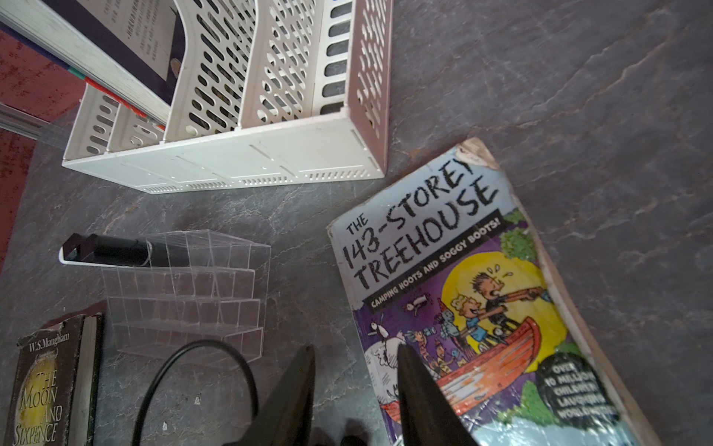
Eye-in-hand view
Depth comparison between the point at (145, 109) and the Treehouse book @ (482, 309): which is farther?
The point at (145, 109).
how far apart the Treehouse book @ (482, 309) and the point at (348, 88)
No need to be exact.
14 cm.
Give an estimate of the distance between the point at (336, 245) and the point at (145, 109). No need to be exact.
21 cm.
